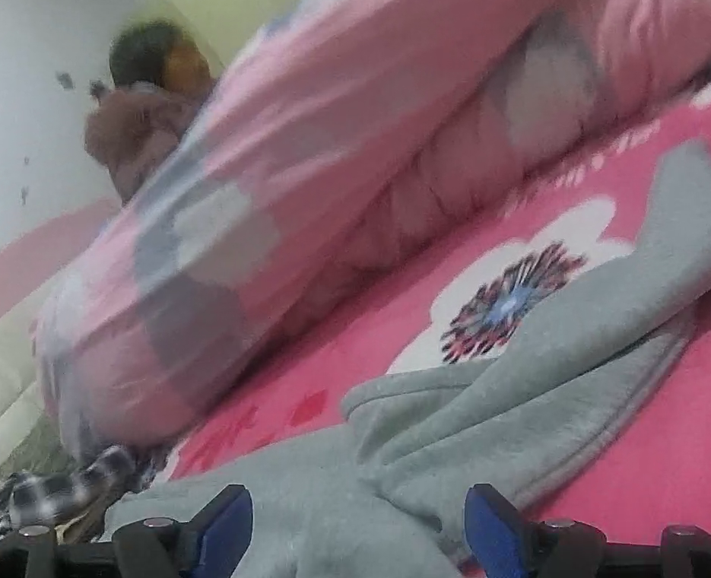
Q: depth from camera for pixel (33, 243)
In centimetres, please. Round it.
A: 150cm
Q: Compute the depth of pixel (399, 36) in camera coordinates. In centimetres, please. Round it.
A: 53cm
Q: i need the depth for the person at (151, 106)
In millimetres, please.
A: 1047mm
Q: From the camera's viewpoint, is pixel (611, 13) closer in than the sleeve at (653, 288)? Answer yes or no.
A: no
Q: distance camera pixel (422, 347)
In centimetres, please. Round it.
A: 50cm
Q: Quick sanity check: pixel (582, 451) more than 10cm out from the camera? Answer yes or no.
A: yes
